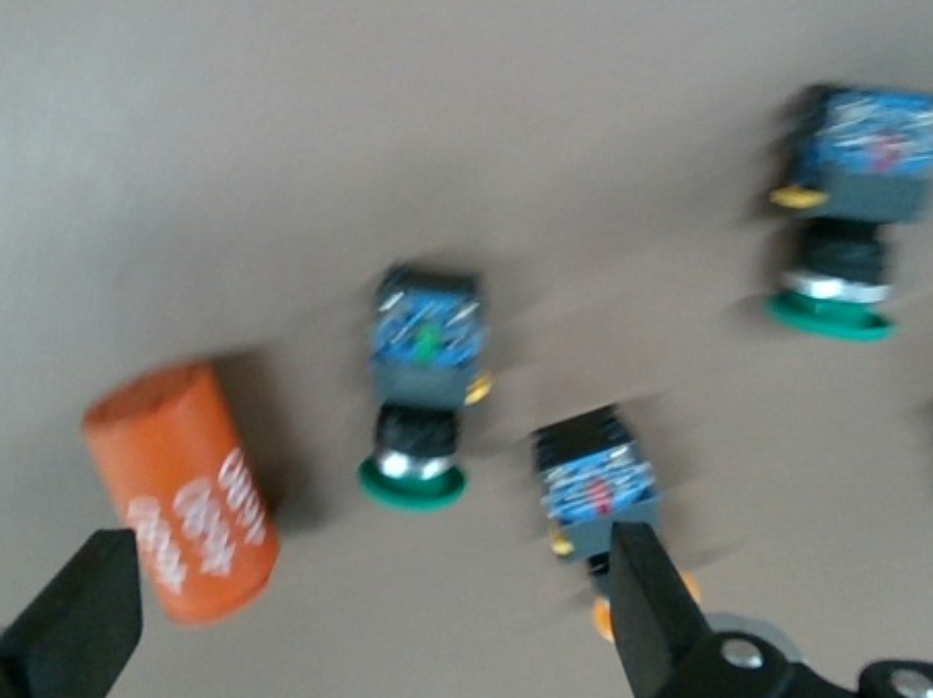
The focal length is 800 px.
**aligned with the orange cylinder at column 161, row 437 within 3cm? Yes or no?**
No

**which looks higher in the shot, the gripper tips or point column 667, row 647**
The gripper tips are higher in the shot.

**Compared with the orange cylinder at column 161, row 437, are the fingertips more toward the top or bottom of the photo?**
The fingertips are nearer the bottom of the photo than the orange cylinder at column 161, row 437.

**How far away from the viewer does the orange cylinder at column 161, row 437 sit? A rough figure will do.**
That's 26cm.

